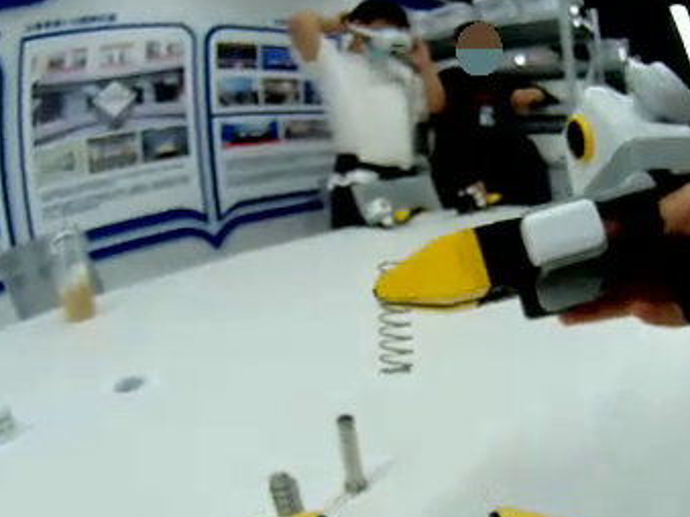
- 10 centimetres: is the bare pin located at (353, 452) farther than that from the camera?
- yes
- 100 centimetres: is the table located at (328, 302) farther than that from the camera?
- no
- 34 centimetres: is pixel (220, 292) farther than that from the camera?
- yes
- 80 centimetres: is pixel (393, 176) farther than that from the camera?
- yes
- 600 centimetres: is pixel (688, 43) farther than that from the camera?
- no
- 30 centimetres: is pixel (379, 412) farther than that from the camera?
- yes
